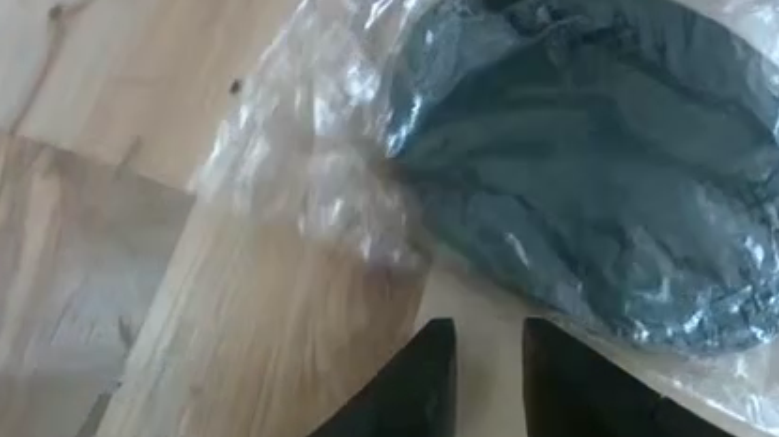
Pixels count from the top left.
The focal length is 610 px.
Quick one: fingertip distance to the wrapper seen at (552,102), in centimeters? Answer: 5.0 centimeters
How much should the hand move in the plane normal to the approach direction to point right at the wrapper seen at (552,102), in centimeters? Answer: 1.2 centimeters to the right; 3.9 centimeters up
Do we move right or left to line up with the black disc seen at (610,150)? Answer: Right
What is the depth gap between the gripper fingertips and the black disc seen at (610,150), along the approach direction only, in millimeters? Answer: 25 millimeters
